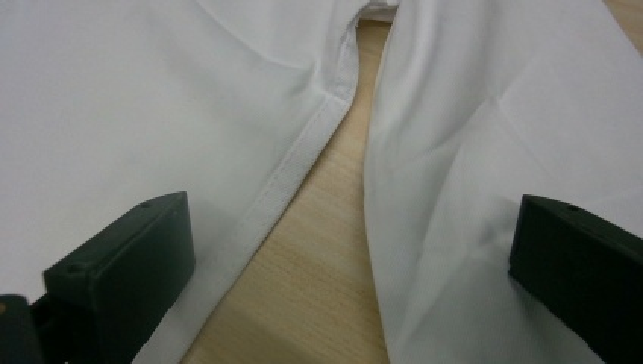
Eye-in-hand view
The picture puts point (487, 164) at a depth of 11 centimeters.
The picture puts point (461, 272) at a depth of 10 centimeters.
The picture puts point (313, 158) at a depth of 11 centimeters.
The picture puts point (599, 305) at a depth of 6 centimeters.
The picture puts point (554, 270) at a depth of 7 centimeters.
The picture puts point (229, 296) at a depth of 9 centimeters.
